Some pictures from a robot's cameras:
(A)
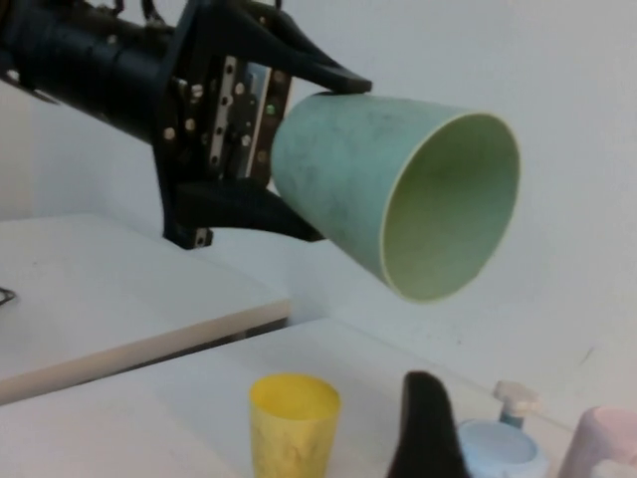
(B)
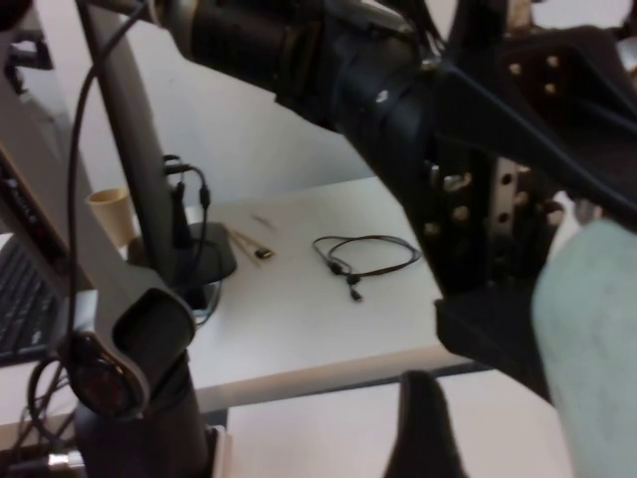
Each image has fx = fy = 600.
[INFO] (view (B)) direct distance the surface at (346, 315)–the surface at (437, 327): 570 mm
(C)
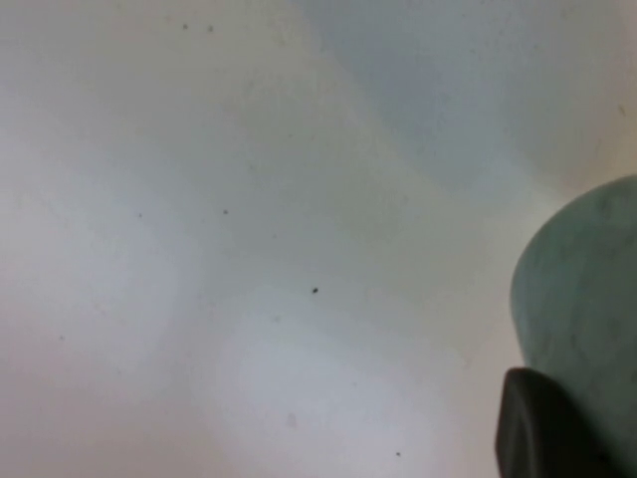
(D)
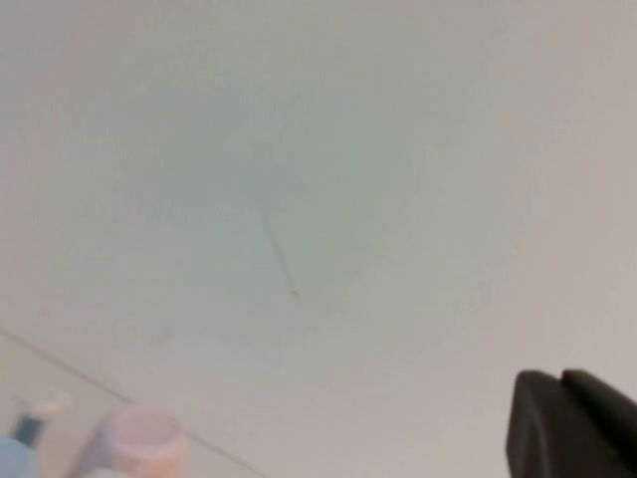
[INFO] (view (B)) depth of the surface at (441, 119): 181 mm
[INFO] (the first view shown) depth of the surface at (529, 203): 641 mm
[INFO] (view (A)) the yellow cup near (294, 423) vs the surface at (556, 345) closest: the yellow cup near (294, 423)
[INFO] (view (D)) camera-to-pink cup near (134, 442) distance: 371 mm
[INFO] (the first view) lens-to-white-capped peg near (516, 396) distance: 429 mm
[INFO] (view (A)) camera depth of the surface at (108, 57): 295 mm
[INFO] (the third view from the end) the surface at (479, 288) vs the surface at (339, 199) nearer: the surface at (479, 288)
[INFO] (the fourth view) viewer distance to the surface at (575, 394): 102 mm
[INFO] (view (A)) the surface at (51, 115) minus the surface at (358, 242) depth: 1025 mm
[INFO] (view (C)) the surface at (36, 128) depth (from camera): 158 mm
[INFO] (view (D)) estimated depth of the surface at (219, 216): 576 mm
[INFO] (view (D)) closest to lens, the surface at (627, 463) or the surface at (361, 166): the surface at (627, 463)
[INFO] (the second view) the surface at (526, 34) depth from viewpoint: 178 mm
